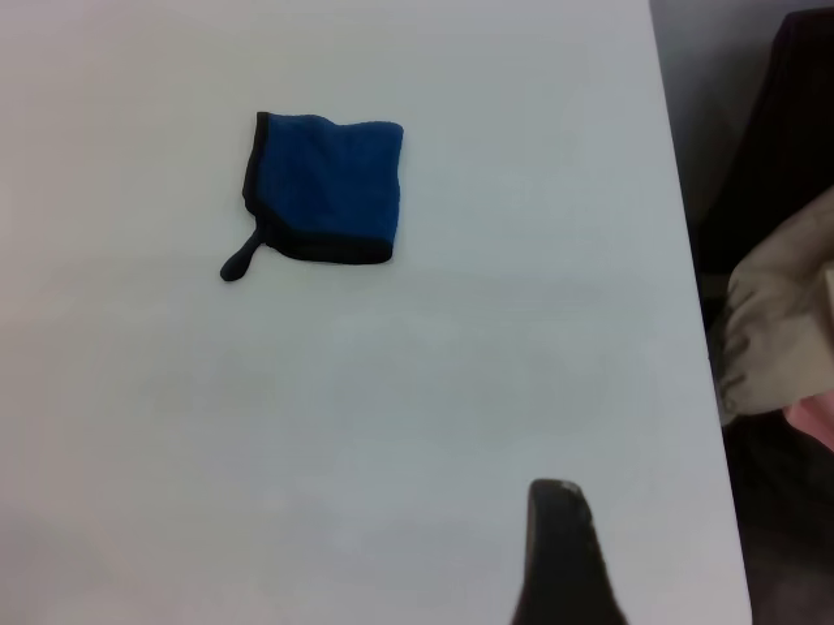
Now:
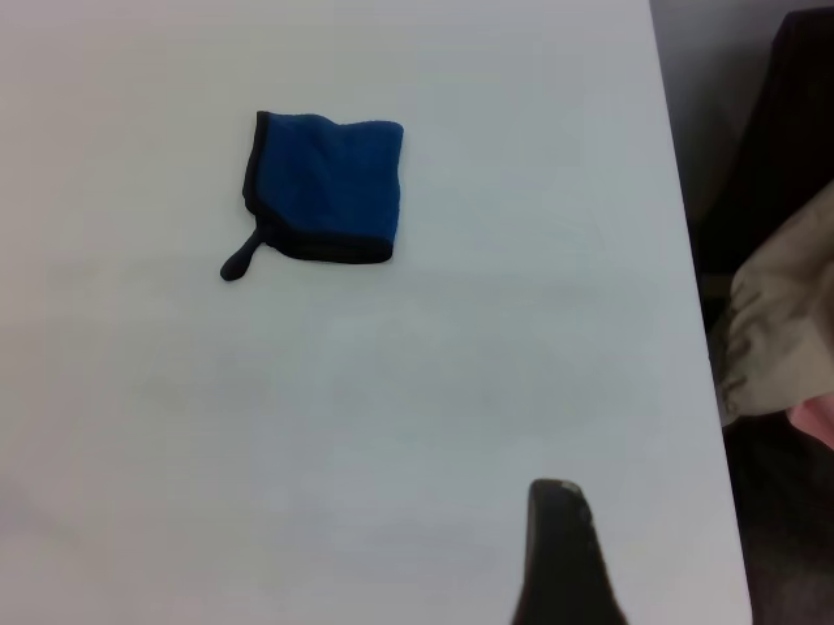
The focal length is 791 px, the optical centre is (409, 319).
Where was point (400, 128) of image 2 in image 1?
[400, 129]
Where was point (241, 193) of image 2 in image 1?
[241, 194]
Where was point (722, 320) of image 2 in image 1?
[720, 319]
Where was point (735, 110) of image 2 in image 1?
[734, 109]
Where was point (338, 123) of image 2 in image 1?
[338, 123]
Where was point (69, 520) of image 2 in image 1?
[70, 520]
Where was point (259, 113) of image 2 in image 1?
[260, 114]
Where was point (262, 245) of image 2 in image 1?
[262, 246]
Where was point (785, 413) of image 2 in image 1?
[782, 412]
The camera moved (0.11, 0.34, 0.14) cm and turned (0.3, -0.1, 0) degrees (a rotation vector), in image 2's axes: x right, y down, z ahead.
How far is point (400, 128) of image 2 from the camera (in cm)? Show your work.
Same point in image 1: (400, 129)
Lens distortion: small
Corrected for the turn = (400, 129) rotated by (-0.3, 0.1, 0) degrees = (401, 133)
Disparity in y = 133 - 128 = 5 px, too small to triangulate
Estimated depth ≈ 58.7 cm
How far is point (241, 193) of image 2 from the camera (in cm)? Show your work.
Same point in image 1: (241, 194)
Lens distortion: small
Corrected for the turn = (241, 194) rotated by (-0.3, 0.1, 0) degrees = (243, 198)
Disparity in y = 198 - 193 = 5 px, too small to triangulate
Estimated depth ≈ 56.4 cm
